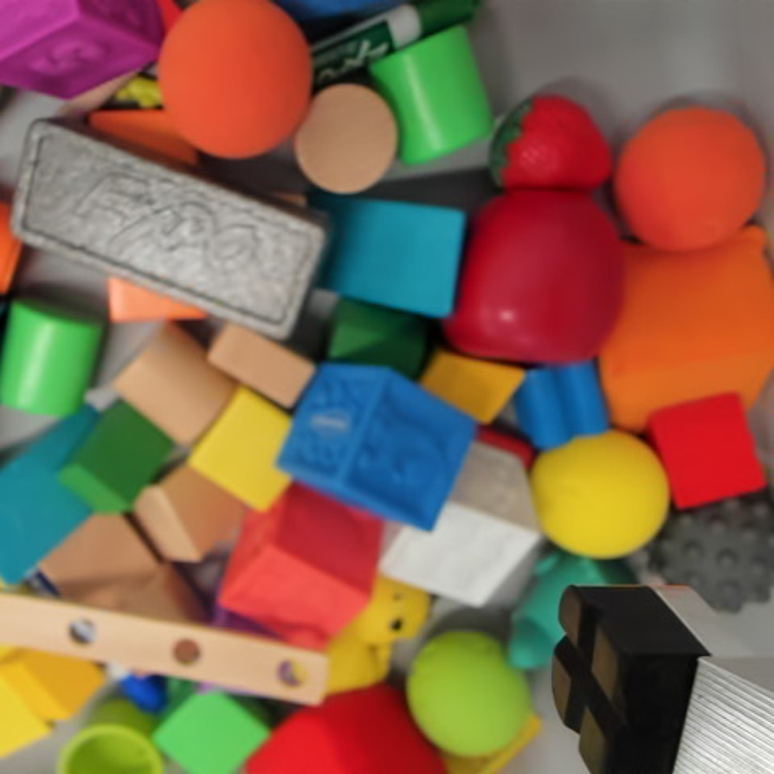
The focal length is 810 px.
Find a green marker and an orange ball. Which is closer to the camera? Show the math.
Green marker: pixel (352, 49), depth ≈ 34.6 cm
Orange ball: pixel (234, 65), depth ≈ 29.6 cm
Compare the depths: 29.6 < 34.6
Closer: orange ball
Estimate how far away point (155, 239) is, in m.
0.332
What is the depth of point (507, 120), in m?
0.352
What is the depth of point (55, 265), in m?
0.381
